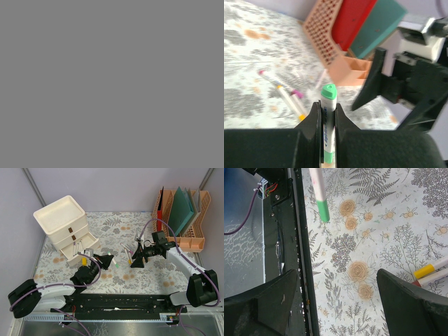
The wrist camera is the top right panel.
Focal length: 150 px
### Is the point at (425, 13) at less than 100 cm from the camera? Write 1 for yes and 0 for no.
1

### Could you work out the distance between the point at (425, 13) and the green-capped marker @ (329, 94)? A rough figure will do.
approx 74 cm

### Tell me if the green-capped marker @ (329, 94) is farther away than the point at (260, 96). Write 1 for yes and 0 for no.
0

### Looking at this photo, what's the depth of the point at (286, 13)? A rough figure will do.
Depth: 65 cm.

